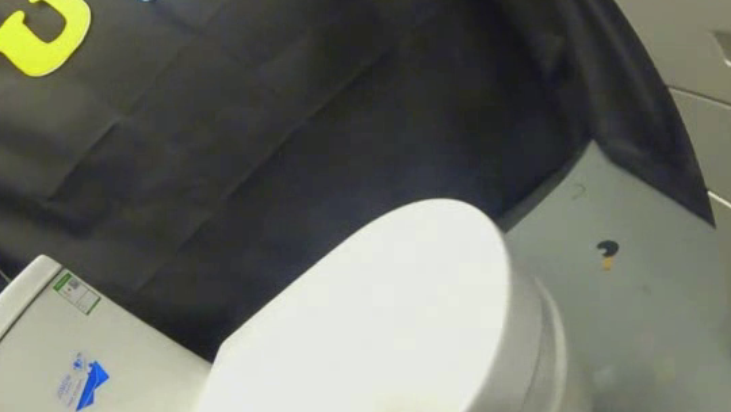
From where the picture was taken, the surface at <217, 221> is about 1065mm away.
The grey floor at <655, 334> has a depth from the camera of 553mm.
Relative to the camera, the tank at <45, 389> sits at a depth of 348mm.
